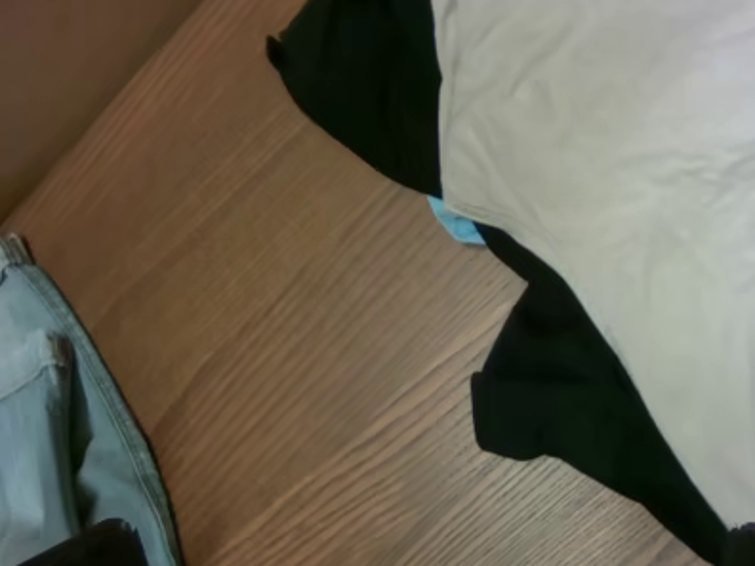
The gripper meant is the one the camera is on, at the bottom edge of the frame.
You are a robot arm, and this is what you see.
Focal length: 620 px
How far must you still advance to be level with the black cloth at 557,406?
[a] 23 cm
[b] 12 cm
Answer: a
Looking at the gripper, is the black cloth at 557,406 off to its left or its right?
[a] right
[b] left
Answer: a
